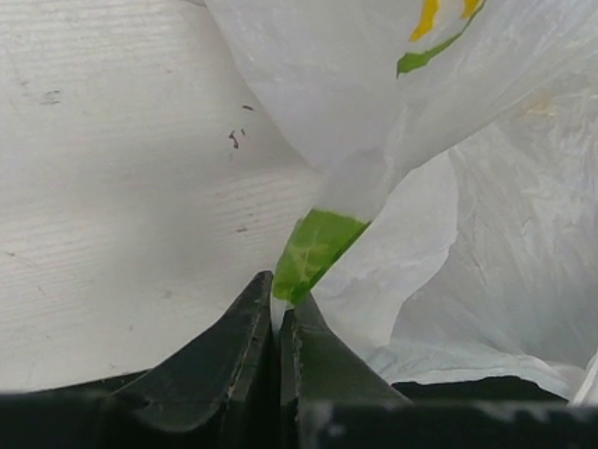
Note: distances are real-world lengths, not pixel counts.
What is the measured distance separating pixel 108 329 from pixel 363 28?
0.187 m

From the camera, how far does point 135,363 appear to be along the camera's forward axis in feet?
1.003

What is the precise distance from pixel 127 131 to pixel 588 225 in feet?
0.695

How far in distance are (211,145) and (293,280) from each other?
7.15 inches

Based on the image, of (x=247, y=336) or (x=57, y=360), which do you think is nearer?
(x=247, y=336)

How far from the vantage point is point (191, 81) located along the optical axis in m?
0.279

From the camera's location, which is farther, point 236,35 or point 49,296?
point 49,296

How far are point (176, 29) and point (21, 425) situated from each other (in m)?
0.263

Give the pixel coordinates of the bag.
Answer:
[551, 87]

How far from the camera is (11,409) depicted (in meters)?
0.033

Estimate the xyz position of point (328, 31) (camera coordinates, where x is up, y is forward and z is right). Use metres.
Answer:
(0.081, 0.253, 0.012)

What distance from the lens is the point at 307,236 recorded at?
116 mm

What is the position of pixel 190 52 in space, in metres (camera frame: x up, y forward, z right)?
(0.079, 0.276, -0.050)

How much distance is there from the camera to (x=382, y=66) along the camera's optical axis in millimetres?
255

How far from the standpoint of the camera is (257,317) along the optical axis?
0.112m

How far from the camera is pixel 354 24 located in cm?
25.1

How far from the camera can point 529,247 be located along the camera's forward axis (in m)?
0.275

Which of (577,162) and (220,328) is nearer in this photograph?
(220,328)
